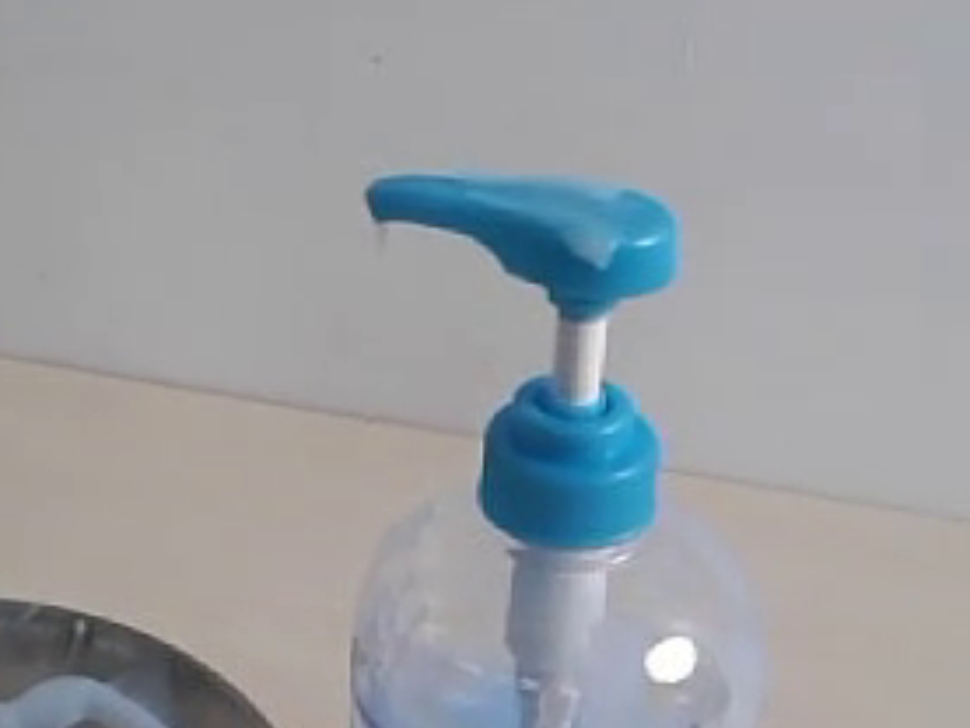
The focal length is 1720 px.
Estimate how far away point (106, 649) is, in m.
0.60
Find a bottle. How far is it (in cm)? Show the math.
Position in the image: (558, 635)
Endpoints: (360, 603), (756, 619)
Apparent span = sqrt((756 - 360)**2 + (619 - 603)**2) = 396 px
True span ~ 8.3 cm
Depth = focal length * true span / apparent span = 1720 * 8.3 / 396 = 36.1 cm
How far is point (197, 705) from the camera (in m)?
0.57
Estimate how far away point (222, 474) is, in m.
0.71
